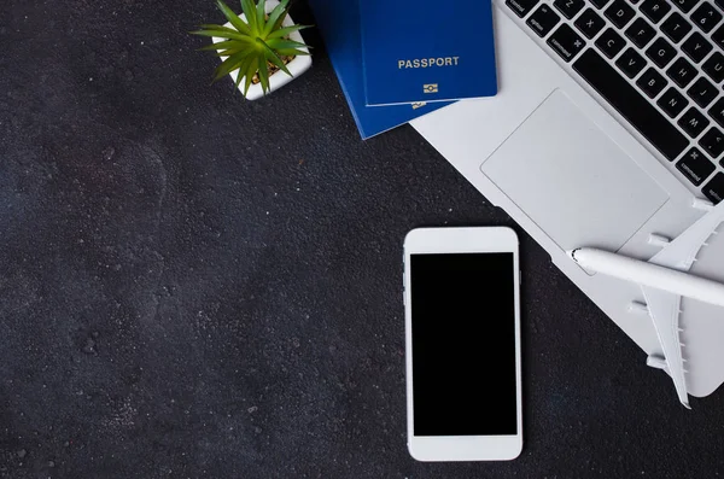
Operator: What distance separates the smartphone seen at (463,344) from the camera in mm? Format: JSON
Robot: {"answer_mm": 742}
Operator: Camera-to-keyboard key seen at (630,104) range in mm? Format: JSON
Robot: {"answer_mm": 687}
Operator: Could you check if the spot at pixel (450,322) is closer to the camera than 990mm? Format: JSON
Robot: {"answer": true}
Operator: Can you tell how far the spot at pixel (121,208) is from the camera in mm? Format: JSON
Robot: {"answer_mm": 756}
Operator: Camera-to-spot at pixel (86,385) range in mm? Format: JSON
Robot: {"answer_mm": 759}
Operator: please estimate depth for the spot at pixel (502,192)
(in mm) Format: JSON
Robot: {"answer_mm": 710}
